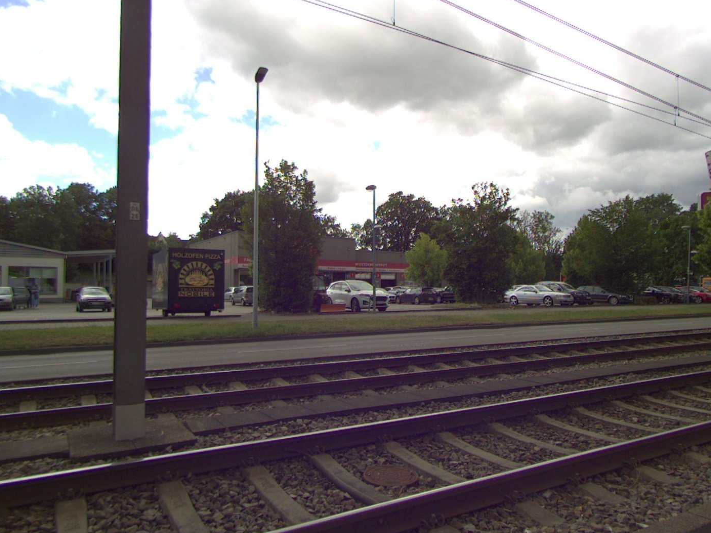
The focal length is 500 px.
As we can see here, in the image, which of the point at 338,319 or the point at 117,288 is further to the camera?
the point at 338,319

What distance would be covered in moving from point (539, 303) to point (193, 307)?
67.2ft

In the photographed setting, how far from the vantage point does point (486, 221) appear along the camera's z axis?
32752 millimetres

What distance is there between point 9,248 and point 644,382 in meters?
46.6

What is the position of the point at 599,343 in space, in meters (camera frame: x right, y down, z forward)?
(5.80, 1.77, 12.11)

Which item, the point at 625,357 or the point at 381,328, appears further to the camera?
the point at 381,328

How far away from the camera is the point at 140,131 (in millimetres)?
4584

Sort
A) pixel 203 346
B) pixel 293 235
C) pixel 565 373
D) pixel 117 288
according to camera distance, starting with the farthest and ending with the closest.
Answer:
pixel 293 235, pixel 203 346, pixel 565 373, pixel 117 288

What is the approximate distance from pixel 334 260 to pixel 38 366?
6067cm

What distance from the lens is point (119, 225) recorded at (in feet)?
14.4

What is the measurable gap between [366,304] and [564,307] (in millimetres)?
11084

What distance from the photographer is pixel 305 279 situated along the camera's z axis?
23.6 meters

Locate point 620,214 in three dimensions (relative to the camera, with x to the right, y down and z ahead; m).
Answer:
(21.25, -3.98, 41.03)

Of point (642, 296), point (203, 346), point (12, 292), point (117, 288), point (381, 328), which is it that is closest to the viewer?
point (117, 288)

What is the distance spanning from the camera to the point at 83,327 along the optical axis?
14465 mm

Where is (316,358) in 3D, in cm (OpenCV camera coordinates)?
(-72, 159, 906)

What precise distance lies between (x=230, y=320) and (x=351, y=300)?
33.0ft

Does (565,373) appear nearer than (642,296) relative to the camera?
Yes

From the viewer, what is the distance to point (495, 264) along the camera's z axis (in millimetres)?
32086

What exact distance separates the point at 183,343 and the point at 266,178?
11984 millimetres

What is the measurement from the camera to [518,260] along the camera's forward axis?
53.0m

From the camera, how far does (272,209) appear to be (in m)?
23.2

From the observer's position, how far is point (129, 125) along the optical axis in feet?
14.6
